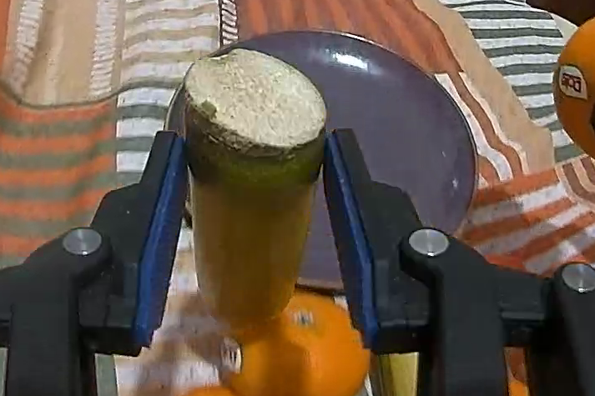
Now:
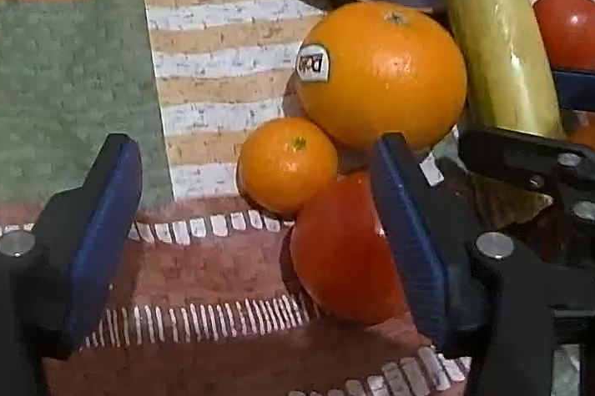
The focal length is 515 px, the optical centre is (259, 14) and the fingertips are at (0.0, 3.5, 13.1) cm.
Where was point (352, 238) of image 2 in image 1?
out of view
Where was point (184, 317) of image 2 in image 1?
out of view
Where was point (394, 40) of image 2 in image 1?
[298, 342]
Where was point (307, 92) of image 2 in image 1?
[227, 374]
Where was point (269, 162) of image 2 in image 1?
out of view
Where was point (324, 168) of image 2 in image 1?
out of view
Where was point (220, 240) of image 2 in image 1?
out of view
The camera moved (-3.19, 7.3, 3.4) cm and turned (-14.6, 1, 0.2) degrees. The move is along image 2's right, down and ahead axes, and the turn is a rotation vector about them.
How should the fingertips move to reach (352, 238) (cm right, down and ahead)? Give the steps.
In image 1: out of view, so can't triangulate
Depth by eye ≈ 12.9 cm
Right of the camera ≈ 2.5 cm
Down from the camera ≈ 6.1 cm
From the fingertips = (right, down, depth) − fingertips = (2.5, 6.1, 12.9) − (0.0, 3.5, 13.1) = (2.5, 2.6, -0.2) cm
Between the fingers? no
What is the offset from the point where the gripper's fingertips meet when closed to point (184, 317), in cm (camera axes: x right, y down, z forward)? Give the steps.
In image 1: out of view, so can't triangulate
Depth by eye ≈ 13.3 cm
Right of the camera ≈ -2.2 cm
Down from the camera ≈ 9.0 cm
From the fingertips = (right, down, depth) − fingertips = (-2.2, 9.0, 13.3) − (0.0, 3.5, 13.1) = (-2.2, 5.5, 0.2) cm
Between the fingers? no
